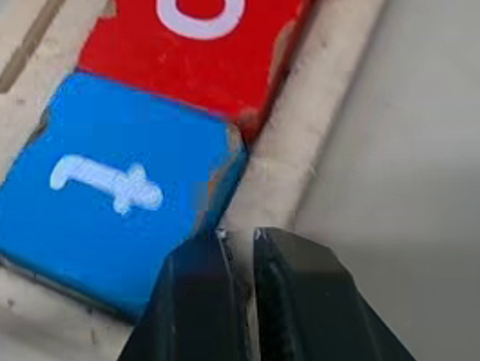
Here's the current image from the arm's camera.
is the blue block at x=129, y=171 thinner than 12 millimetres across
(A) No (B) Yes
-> (A) No
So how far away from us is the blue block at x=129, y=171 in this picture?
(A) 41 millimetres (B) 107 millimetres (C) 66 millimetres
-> (B) 107 millimetres
